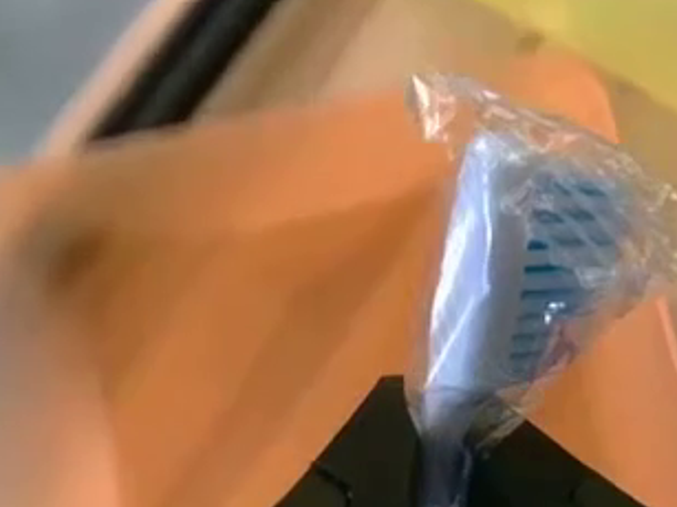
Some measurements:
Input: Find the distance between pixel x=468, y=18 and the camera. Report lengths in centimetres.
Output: 27.7 cm
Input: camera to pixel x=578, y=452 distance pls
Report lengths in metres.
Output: 0.214 m
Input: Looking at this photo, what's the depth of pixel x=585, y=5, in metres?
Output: 0.238 m
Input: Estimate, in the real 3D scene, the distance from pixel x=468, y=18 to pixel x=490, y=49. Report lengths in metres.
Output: 0.016 m
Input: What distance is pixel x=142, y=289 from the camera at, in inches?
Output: 10.0 in
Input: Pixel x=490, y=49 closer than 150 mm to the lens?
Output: No
